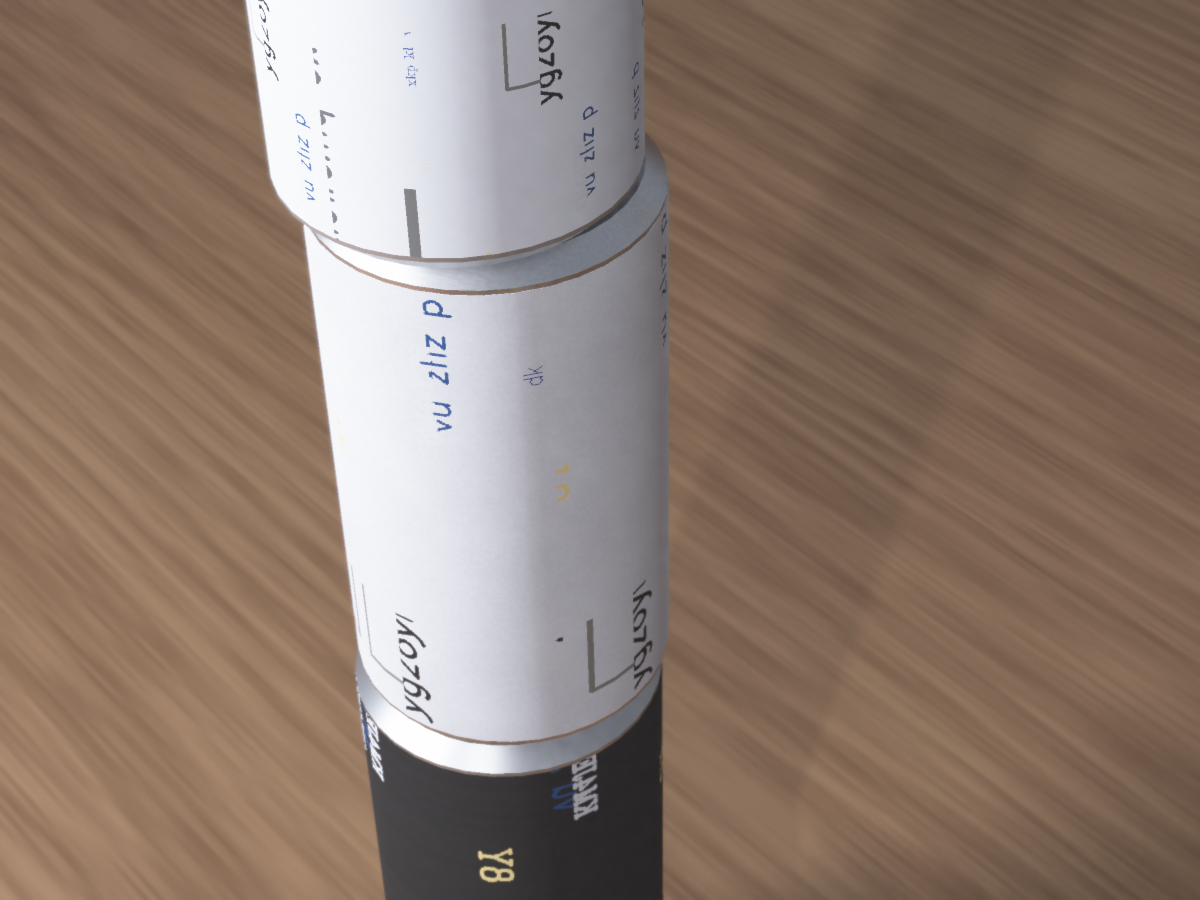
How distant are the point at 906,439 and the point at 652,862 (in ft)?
1.133

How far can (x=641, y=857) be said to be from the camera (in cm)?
49.8

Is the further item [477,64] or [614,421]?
[614,421]

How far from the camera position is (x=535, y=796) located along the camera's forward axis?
462 mm

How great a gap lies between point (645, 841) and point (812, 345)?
15.62 inches

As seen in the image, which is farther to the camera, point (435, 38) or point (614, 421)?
point (614, 421)

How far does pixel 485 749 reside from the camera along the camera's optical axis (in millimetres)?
457

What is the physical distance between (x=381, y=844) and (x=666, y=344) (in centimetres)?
15.0

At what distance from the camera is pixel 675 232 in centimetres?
92.5

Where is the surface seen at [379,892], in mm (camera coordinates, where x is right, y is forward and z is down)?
(-66, 669, 133)

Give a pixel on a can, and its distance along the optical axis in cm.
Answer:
(506,472), 40.4 cm

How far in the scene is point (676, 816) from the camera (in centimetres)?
68.9

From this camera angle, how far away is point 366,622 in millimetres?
451

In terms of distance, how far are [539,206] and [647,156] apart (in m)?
0.041

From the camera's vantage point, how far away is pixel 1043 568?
769 mm

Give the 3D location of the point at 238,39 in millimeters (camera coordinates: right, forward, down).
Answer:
(-170, 1051, -193)

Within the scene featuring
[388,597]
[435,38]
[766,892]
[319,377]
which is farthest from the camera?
[319,377]

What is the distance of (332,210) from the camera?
370 mm
